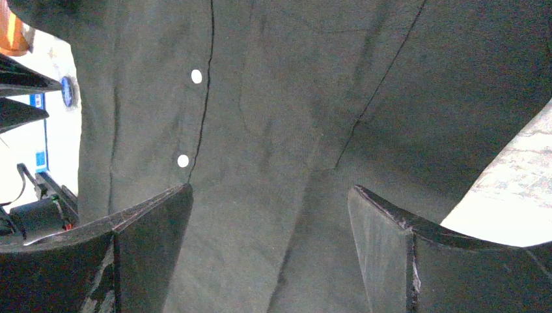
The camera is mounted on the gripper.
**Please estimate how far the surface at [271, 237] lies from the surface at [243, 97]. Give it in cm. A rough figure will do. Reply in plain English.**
The distance separating the surface at [271, 237] and the surface at [243, 97] is roughly 12 cm.

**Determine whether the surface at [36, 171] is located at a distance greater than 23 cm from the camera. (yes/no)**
yes

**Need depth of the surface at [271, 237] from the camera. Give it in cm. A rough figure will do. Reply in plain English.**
Seen from the camera, the surface at [271, 237] lies at a depth of 24 cm.

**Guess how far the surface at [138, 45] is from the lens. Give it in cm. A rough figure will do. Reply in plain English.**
From the lens, the surface at [138, 45] is about 29 cm away.

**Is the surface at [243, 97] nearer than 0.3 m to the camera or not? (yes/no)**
yes

